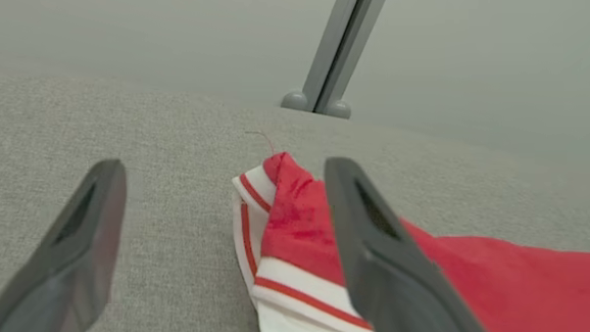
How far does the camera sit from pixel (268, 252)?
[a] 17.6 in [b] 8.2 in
b
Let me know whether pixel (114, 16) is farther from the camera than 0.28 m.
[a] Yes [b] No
a
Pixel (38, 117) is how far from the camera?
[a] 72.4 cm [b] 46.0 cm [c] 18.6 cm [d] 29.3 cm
d
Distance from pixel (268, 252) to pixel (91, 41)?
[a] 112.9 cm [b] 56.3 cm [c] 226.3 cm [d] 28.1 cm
b
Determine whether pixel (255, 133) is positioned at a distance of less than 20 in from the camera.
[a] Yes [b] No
a
